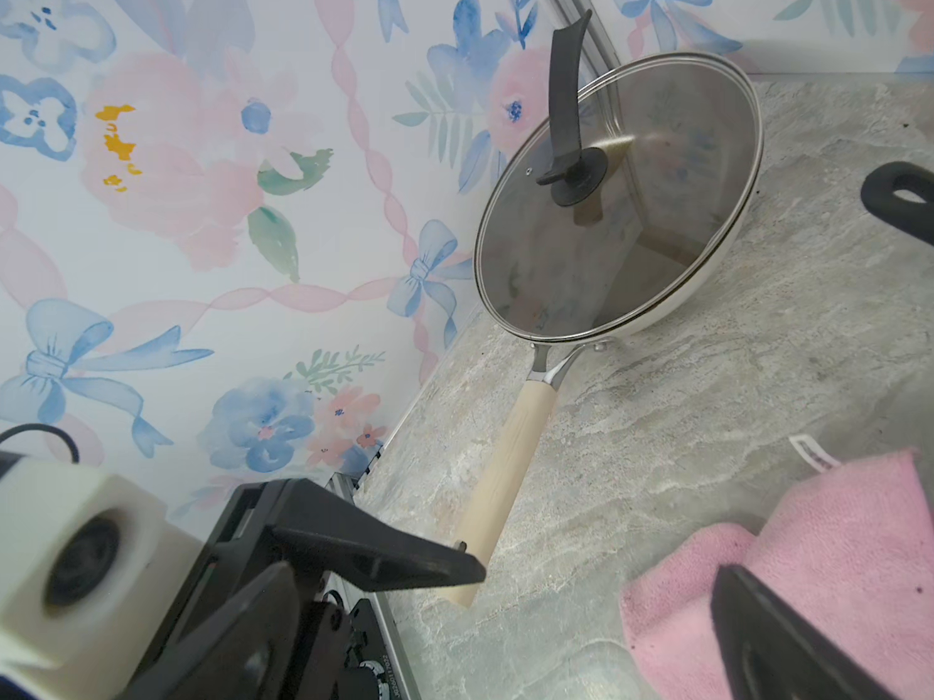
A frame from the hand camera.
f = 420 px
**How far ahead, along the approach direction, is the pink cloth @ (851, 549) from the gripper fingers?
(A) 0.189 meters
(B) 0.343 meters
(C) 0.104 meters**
C

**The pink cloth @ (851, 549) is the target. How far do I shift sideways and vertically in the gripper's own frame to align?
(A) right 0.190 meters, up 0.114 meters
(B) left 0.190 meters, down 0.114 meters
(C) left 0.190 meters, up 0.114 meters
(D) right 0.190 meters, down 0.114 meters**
D

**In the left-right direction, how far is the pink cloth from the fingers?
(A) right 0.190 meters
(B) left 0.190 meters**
A

